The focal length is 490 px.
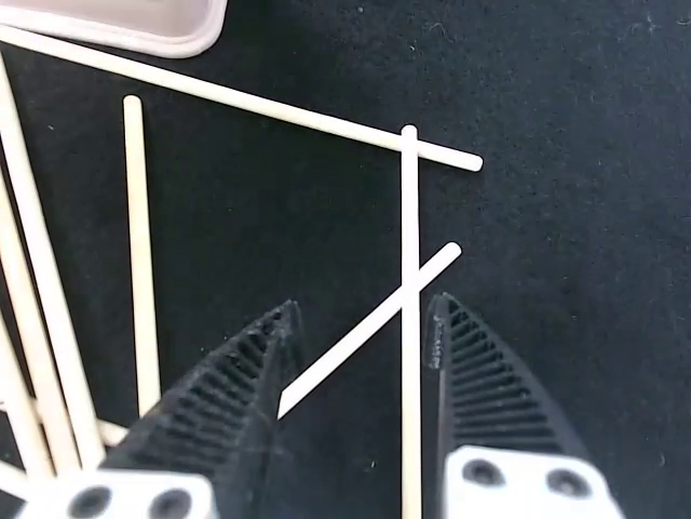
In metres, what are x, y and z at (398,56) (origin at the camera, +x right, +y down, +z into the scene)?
(0.024, -0.080, 0.200)

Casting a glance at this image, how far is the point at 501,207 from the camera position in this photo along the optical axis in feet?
0.61

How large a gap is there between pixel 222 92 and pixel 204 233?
0.06 metres

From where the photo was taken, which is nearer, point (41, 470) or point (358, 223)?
point (41, 470)

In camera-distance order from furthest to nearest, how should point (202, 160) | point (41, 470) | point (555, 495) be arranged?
point (202, 160) → point (41, 470) → point (555, 495)

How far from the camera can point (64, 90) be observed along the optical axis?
6.84 inches

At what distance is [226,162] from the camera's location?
17.5 cm

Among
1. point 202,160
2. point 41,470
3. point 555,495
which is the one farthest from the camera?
point 202,160

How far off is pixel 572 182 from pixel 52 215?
18.9cm

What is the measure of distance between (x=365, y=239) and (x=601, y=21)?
155 millimetres

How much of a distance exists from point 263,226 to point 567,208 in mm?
116

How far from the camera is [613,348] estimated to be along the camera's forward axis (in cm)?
17.5

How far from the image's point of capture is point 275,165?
177 mm

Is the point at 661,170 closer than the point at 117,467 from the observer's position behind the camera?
No

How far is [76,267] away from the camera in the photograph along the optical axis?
0.513 feet

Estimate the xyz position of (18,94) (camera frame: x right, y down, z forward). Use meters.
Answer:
(-0.112, -0.055, 0.171)

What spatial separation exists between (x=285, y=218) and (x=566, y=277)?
0.344 ft

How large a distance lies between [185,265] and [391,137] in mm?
89

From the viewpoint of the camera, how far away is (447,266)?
0.17 meters

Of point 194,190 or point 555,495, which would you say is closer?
point 555,495

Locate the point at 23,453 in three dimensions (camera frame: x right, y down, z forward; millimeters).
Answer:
(-90, 57, 139)

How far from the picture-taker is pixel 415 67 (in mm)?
199

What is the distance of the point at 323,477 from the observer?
0.15 metres
